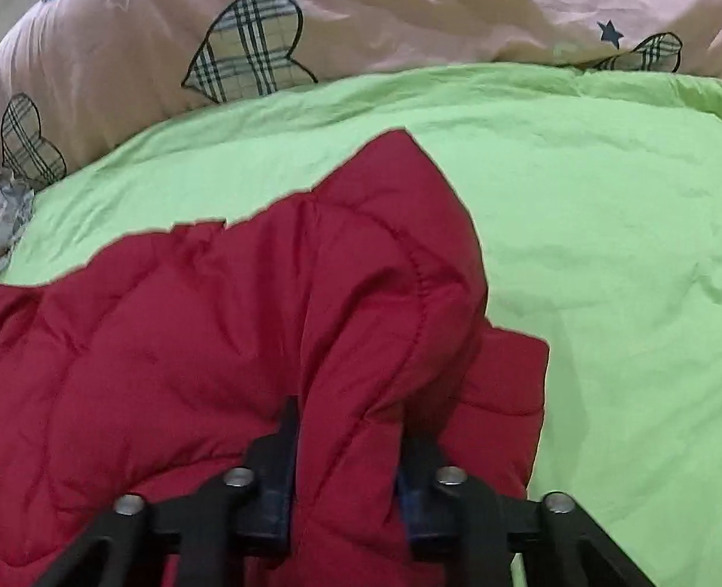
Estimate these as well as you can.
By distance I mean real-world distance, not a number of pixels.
### How long would a straight line from the spot at pixel (x=301, y=226) to the spot at pixel (x=436, y=134) be?
about 0.212 m

### If I drew a straight line from the spot at pixel (x=123, y=100) to the spot at pixel (x=578, y=152), how long would it be?
about 0.588 m

### Which of these two is further from the camera: the spot at pixel (x=621, y=365), the spot at pixel (x=264, y=297)?
the spot at pixel (x=621, y=365)

### Let me know the depth of the spot at pixel (x=301, y=226).
about 0.131 m

### Compute the norm of the vector from the spot at pixel (x=621, y=365) to the spot at pixel (x=264, y=297).
about 0.186 m

